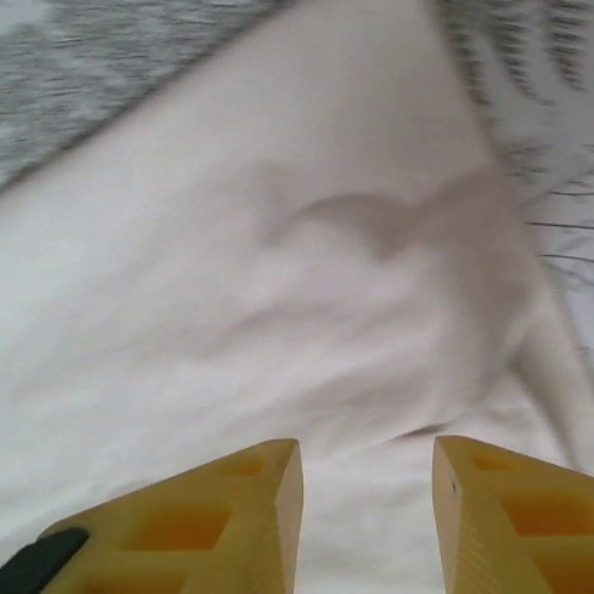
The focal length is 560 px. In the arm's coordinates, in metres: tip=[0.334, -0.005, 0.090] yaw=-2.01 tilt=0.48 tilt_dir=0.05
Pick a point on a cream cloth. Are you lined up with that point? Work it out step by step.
Cream cloth: pixel (288, 251)
Where the gripper would land: (426, 360)
Offset right in the image ≈ -0.044 m
Offset up in the image ≈ 0.035 m
Image right, in the arm's axes = (cos(yaw), sin(yaw)) = (cos(-2.01), sin(-2.01)) = (-0.425, -0.905)
Image up, in the arm's axes = (-sin(yaw), cos(yaw)) = (0.905, -0.425)
Move = offset right × image right + offset up × image up = -0.044 × (-0.425, -0.905) + 0.035 × (0.905, -0.425) = (0.050, 0.025) m
Goal = tip + move = (0.334, -0.005) + (0.050, 0.025) = (0.384, 0.020) m
Distance to move = √(0.050² + 0.025²) = 0.056 m
Lined up (within 0.02 m)? 0.056 ≥ 0.02, so no
